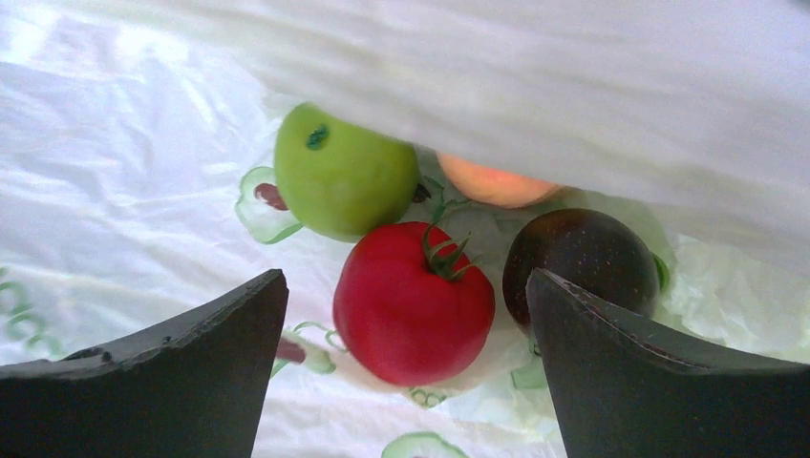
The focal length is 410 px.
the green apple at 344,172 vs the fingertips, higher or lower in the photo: Higher.
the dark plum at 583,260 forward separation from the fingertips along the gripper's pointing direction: 0.5 inches.
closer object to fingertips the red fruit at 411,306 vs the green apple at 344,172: The red fruit.
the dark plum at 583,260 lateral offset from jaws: 2.8 inches right.
